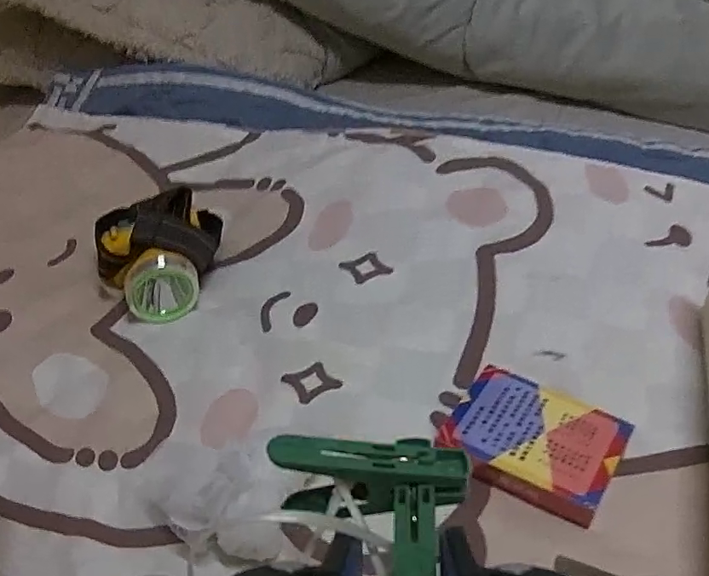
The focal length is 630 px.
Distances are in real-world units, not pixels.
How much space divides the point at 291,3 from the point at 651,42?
1.245 feet

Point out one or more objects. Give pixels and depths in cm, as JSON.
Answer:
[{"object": "green clip", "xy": [384, 467], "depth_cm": 14.1}, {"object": "white crumpled wad", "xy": [222, 501], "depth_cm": 27.0}, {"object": "beige pillow", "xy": [154, 15], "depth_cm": 60.1}, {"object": "colourful card box", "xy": [542, 446], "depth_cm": 29.9}, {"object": "headlamp", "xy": [158, 267], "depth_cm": 40.5}]

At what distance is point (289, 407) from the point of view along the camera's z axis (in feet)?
1.16

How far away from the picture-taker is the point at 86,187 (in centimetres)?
53.5

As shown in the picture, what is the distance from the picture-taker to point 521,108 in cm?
61.7

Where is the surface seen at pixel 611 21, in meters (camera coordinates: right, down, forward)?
(0.254, -0.283, 0.575)

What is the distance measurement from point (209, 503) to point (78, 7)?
1.887ft

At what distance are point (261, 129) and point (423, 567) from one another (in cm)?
50.8

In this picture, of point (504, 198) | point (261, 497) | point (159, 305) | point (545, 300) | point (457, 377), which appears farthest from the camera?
point (504, 198)

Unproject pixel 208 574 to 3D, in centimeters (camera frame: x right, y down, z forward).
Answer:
(-7.2, 13.4, 27.5)

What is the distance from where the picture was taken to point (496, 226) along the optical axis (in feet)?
1.44

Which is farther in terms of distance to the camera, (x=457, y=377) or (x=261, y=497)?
(x=457, y=377)

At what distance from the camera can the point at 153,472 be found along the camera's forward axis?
12.88 inches

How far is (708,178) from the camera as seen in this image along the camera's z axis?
18.36 inches

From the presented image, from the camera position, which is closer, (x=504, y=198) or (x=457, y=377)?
(x=457, y=377)

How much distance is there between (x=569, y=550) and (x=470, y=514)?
0.05m

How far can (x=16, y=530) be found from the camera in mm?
299

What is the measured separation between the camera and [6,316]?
1.386ft
